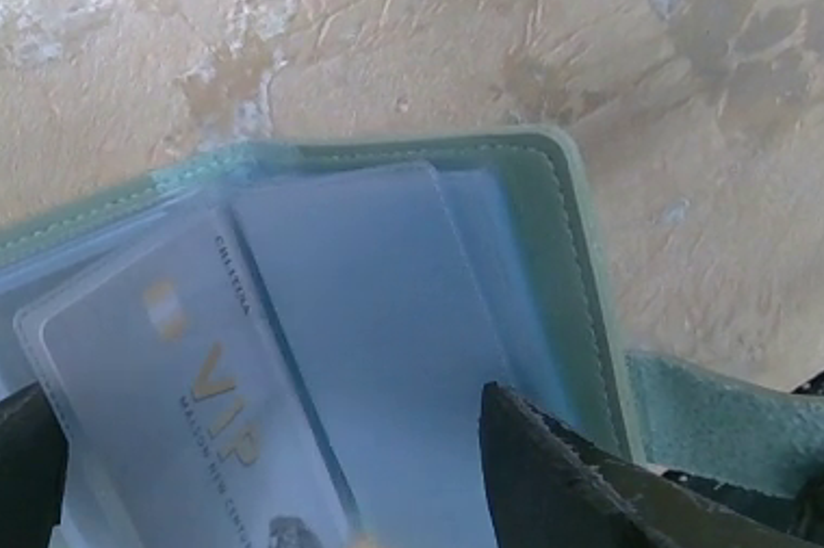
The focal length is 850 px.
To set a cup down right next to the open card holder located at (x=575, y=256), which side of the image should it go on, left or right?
Right.
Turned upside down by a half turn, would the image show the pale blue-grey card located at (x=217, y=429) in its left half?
No.
